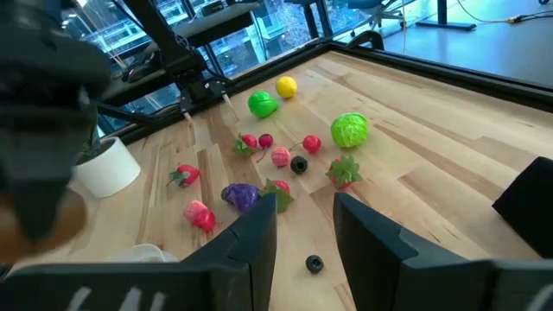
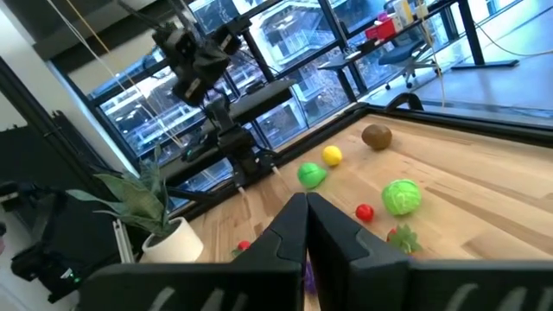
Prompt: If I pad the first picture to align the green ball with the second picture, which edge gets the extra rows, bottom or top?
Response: top

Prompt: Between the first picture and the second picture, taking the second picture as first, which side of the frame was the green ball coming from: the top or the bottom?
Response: the bottom

